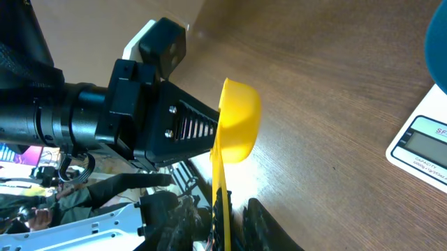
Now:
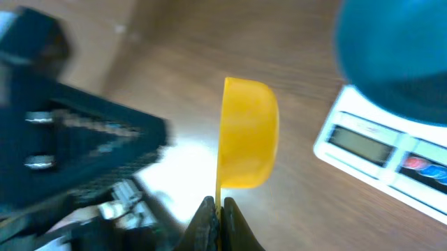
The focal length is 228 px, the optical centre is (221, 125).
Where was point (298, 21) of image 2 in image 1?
[376, 22]
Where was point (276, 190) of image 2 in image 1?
[335, 189]
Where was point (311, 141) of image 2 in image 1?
[382, 145]
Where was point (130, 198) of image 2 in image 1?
[187, 181]
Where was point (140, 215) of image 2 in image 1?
[195, 197]
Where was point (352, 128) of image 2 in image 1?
[430, 134]
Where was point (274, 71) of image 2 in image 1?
[343, 72]
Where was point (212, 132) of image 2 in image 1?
[272, 127]
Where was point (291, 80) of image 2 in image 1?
[362, 82]
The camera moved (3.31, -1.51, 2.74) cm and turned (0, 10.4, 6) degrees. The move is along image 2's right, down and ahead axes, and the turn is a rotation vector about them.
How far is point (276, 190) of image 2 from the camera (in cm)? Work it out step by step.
Match in image 1: (335, 189)
Lens distortion: small
With the camera's turn undone = (335, 189) rotated by (0, -10.4, -6) degrees = (293, 175)
Shift in x = 293 − 276 = 17 px
Pixels from centre = 293 − 221 = 72 px
Depth = (focal length × move right − pixels from centre × move ahead) / shift = (228 × 3.31 − 72 × 2.74) / 17 = (754.68 − 197.28) / 17 = 557.4 / 17 = 32.8 cm
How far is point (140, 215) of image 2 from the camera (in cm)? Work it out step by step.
Match in image 1: (195, 197)
Lens distortion: small
With the camera's turn undone = (195, 197) rotated by (0, -10.4, -6) degrees = (160, 204)
Shift in x = 160 − 140 = 20 px
Pixels from centre = 160 − 221 = -61 px
Depth = (focal length × move right − pixels from centre × move ahead) / shift = (228 × 3.31 − (-61) × 2.74) / 20 = (754.68 − (-167.14)) / 20 = 921.82 / 20 = 46.1 cm
